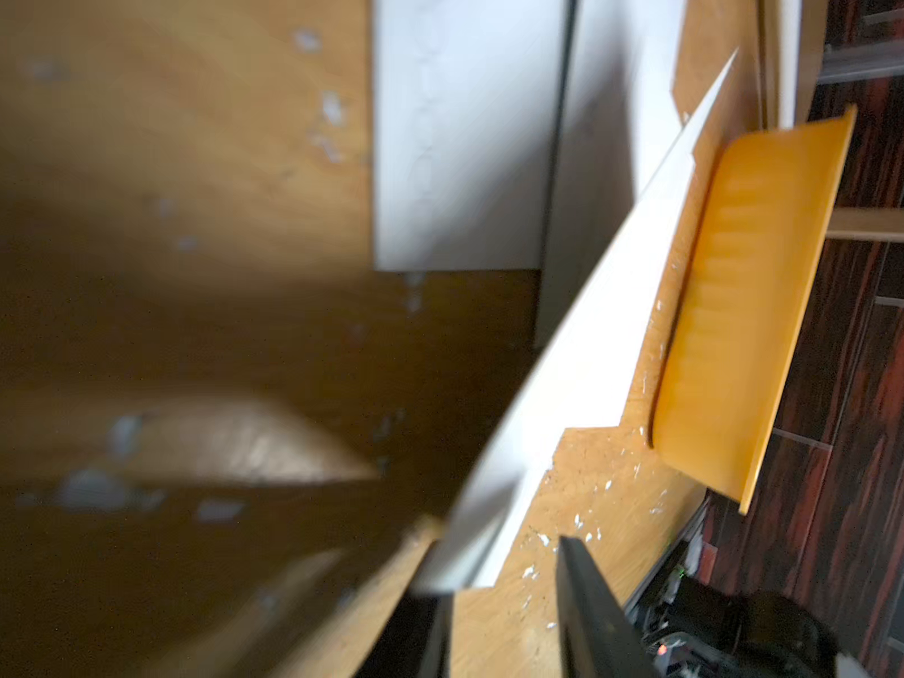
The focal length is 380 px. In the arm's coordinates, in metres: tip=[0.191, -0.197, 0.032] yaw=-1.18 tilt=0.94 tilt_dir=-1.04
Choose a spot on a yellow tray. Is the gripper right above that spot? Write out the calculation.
Yellow tray: pixel (777, 173)
Going straight down, the gripper lands at: (435, 515)
Offset right in the image ≈ 0.234 m
Offset up in the image ≈ 0.091 m
Image right, in the arm's axes = (cos(yaw), sin(yaw)) = (cos(-1.18), sin(-1.18)) = (0.381, -0.925)
Image up, in the arm's axes = (-sin(yaw), cos(yaw)) = (0.925, 0.381)
Move = offset right × image right + offset up × image up = 0.234 × (0.381, -0.925) + 0.091 × (0.925, 0.381) = (0.173, -0.182) m
New position = tip + move = (0.191, -0.197) + (0.173, -0.182) = (0.364, -0.379) m
Length of the move = √(0.173² + (-0.182)²) = 0.251 m
Lined up (within 0.02 m)? 0.251 ≥ 0.02, so no
